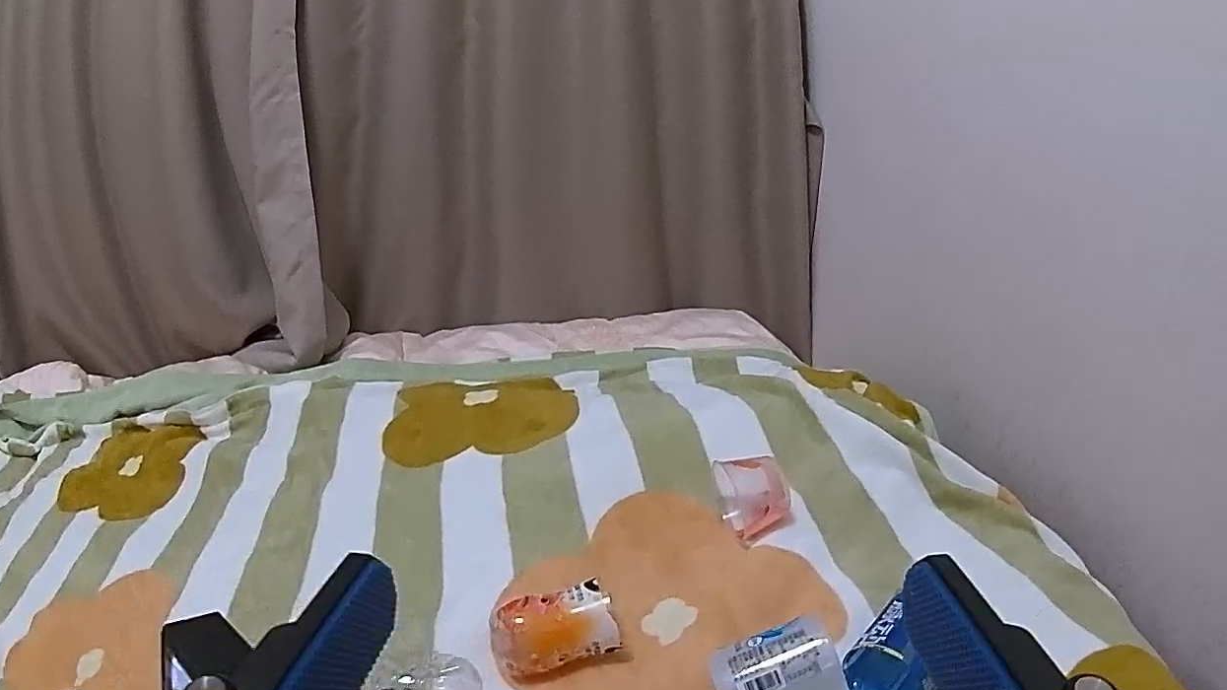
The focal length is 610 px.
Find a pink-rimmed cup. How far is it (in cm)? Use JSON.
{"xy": [750, 496], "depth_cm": 53.2}
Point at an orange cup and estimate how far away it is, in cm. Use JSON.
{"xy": [558, 629], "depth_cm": 38.3}
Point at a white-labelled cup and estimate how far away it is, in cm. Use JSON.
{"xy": [773, 678], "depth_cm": 32.0}
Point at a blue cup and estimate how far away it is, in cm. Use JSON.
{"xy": [886, 663], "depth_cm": 32.8}
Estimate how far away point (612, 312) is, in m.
1.216
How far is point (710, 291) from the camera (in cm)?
123.5
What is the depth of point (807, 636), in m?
0.330
